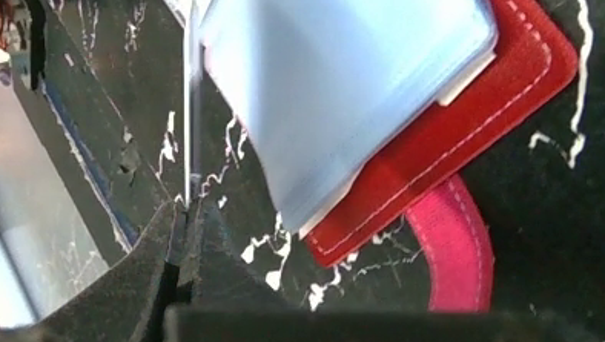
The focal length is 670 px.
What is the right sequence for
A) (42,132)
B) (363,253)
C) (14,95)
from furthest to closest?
1. (14,95)
2. (42,132)
3. (363,253)

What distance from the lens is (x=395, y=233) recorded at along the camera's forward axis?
182 millimetres

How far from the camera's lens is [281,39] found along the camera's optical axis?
180 millimetres

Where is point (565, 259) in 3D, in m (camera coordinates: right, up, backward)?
(0.053, -0.018, -0.143)

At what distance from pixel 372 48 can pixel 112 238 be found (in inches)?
10.46

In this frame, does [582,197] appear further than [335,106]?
No

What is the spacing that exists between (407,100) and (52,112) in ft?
1.051

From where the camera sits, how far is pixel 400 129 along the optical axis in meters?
0.152

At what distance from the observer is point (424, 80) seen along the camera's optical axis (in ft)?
0.467

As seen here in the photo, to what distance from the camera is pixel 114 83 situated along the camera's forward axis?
0.312 meters

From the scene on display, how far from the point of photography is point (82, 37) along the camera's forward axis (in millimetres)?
332

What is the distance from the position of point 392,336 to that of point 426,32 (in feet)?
0.370

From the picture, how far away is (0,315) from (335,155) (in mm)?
649

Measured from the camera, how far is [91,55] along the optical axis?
329mm

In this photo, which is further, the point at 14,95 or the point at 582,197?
the point at 14,95

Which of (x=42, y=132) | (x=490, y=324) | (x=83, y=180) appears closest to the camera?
(x=490, y=324)

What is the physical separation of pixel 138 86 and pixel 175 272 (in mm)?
205

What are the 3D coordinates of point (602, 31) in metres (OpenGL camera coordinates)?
(0.052, 0.025, -0.123)

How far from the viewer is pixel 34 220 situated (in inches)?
21.46

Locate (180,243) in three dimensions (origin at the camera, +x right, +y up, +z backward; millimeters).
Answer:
(-21, -12, -114)

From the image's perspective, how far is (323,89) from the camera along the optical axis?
0.171 metres

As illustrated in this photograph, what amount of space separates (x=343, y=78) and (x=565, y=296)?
0.222 feet

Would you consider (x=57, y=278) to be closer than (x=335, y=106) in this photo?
No
